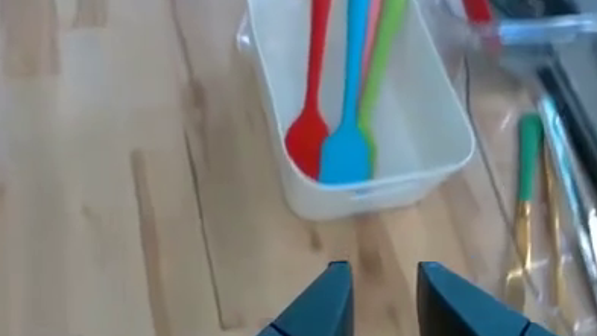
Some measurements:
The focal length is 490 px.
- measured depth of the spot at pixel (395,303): 37.2 centimetres.
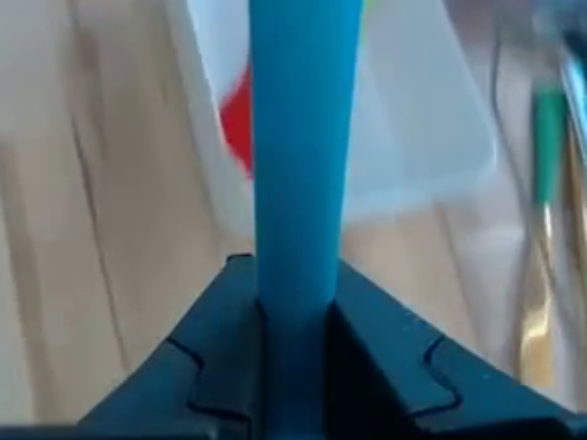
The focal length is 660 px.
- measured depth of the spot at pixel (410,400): 6.5 centimetres.
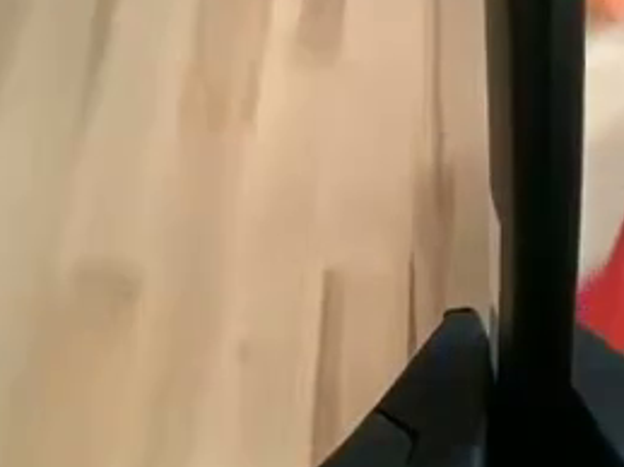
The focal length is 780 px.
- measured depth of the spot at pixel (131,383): 38.2 centimetres.
